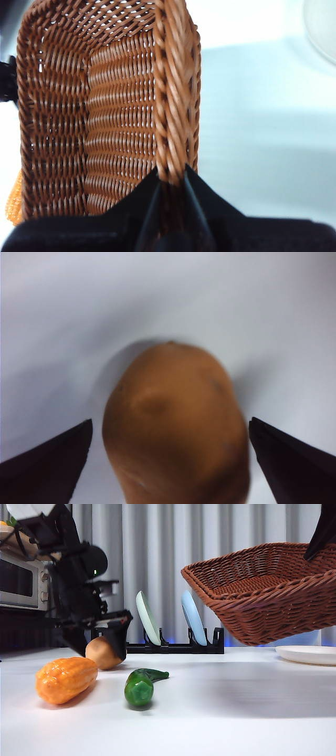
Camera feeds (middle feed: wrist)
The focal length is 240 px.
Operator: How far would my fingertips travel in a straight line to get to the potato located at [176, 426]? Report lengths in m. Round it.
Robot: Around 0.02 m to the potato located at [176, 426].
